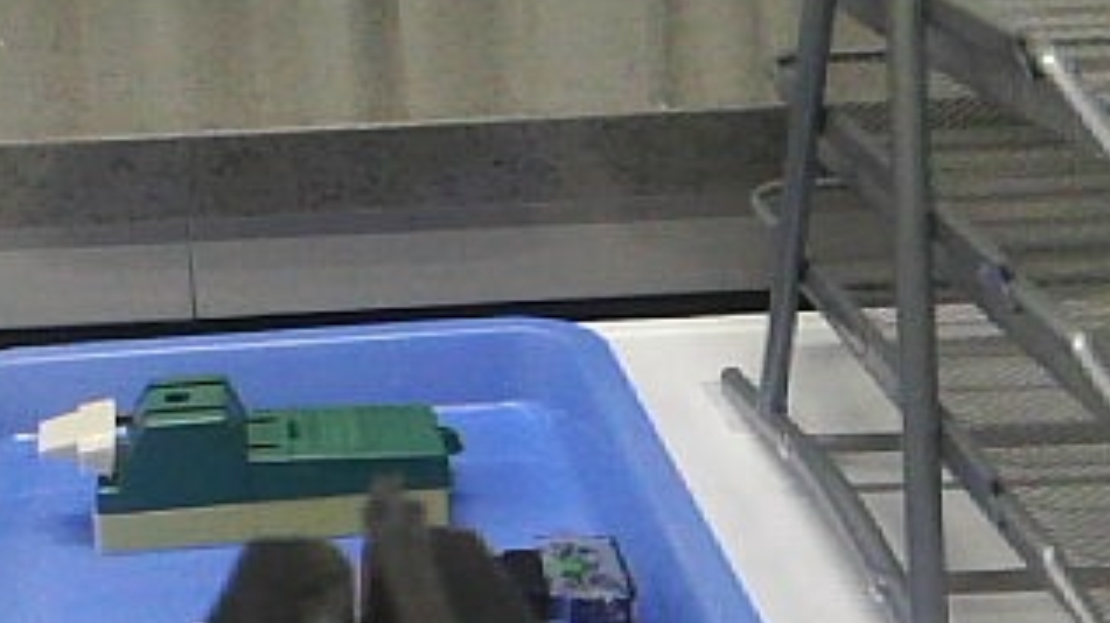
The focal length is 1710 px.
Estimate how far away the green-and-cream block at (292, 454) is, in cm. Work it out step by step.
Real span ≈ 12.0 cm
Edge pixels: (100, 470), (456, 441)
Span in the image = √((456 - 100)² + (470 - 441)²) = 357 px
Depth = focal length × real span / span in the image = 1710 × 12.0 / 357 = 57.5 cm
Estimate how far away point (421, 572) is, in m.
0.112
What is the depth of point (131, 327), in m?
0.777
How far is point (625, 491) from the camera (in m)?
0.563
